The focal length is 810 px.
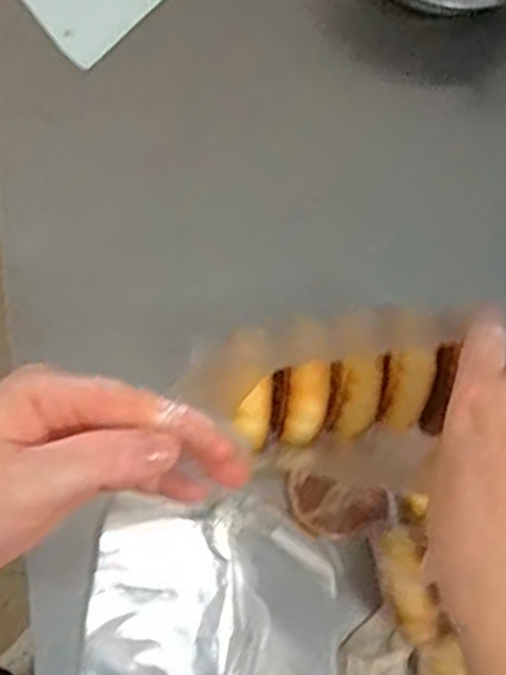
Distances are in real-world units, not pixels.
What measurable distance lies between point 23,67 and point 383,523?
1.494 feet

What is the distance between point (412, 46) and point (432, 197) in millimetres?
146

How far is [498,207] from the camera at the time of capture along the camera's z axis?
0.844m

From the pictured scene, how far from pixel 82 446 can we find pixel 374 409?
8.98 inches

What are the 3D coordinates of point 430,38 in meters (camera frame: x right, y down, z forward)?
(0.169, -0.282, 0.794)

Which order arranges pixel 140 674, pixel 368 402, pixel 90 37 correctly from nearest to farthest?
1. pixel 368 402
2. pixel 140 674
3. pixel 90 37

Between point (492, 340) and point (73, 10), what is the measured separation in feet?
1.586

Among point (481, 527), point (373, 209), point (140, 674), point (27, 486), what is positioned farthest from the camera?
point (373, 209)

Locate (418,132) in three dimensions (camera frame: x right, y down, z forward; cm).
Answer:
(16.7, -20.4, 83.1)

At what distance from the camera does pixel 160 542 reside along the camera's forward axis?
562 mm

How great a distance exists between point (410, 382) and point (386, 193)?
16.73 inches

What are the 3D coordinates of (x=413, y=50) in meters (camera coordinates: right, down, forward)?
(0.155, -0.273, 0.800)

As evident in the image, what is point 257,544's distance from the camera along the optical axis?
576mm

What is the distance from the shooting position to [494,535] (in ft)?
1.006

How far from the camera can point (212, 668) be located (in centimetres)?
55.1

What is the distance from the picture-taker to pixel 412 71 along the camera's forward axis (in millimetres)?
810

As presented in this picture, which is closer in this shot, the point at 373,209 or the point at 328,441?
the point at 328,441

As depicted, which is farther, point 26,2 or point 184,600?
point 26,2

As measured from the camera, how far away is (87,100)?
0.684 meters

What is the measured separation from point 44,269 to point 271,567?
329 mm

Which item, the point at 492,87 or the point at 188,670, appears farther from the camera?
the point at 492,87

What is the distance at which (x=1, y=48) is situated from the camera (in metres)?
0.672

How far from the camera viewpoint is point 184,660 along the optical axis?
551mm
